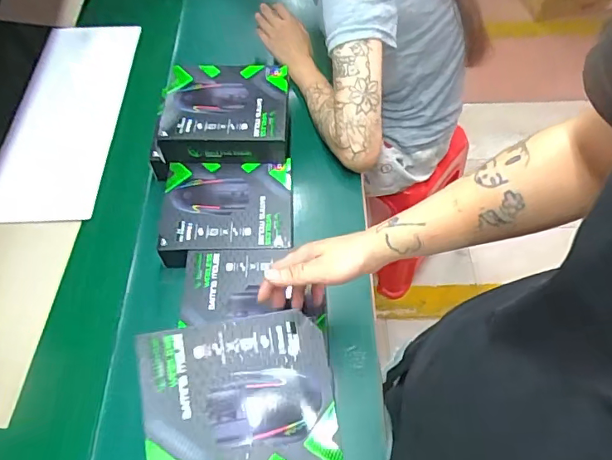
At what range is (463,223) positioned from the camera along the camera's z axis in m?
0.457

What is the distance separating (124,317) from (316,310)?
263 millimetres

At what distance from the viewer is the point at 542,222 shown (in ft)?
1.445

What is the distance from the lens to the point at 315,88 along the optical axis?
32.12 inches

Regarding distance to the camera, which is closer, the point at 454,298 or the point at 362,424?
the point at 362,424

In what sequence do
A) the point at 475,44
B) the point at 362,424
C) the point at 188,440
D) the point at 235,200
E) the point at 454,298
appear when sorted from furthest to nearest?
the point at 454,298 → the point at 475,44 → the point at 235,200 → the point at 362,424 → the point at 188,440

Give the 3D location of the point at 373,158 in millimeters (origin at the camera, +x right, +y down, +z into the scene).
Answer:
(106, -113, 749)

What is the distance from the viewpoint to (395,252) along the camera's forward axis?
0.488m

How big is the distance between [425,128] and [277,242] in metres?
0.479

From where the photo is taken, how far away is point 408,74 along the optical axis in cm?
86.3

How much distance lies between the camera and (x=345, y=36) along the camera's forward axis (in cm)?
69.9

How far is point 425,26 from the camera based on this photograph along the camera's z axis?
2.614 ft

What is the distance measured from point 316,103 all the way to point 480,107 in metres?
1.153

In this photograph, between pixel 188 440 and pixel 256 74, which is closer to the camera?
pixel 188 440

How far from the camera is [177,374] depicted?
0.458m

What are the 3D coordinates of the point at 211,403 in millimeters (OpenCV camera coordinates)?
(-91, 166, 458)

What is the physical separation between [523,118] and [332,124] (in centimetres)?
127.9

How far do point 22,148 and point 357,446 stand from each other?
0.935 metres

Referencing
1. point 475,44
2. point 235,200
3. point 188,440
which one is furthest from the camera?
point 475,44

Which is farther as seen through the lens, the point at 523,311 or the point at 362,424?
the point at 362,424

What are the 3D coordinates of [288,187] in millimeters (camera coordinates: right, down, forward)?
(-26, -63, 697)

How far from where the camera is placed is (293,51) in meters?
0.850

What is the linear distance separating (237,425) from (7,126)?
0.945 m
